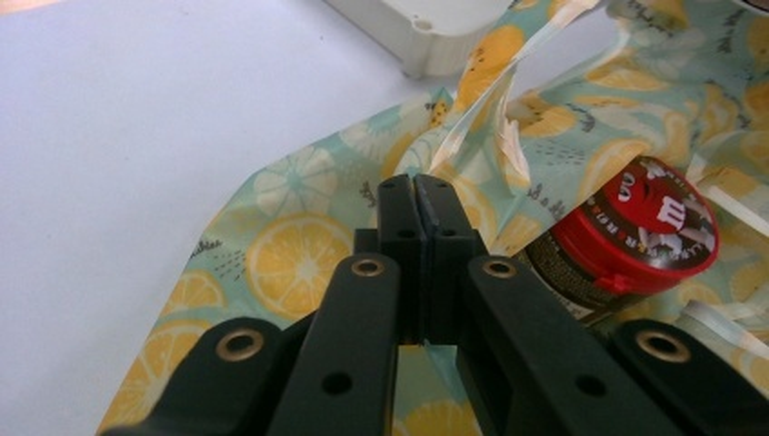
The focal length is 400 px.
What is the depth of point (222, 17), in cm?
29.4
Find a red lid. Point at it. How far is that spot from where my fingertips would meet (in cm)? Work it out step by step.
Where the fingertips would meet: pixel (402, 201), depth: about 10.8 cm
Red lid: pixel (633, 238), depth: about 14.2 cm
Forward = object depth - fingertip depth = 14.2 - 10.8 = 3.4 cm
Right of the fingertips: about 8.6 cm
Down from the fingertips: about 1.2 cm
Distance = sqrt(forward^2 + right^2 + down^2) = sqrt(3.4^2 + 8.6^2 + 1.2^2) = 9.3 cm
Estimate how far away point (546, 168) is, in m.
0.152
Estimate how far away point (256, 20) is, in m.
0.298
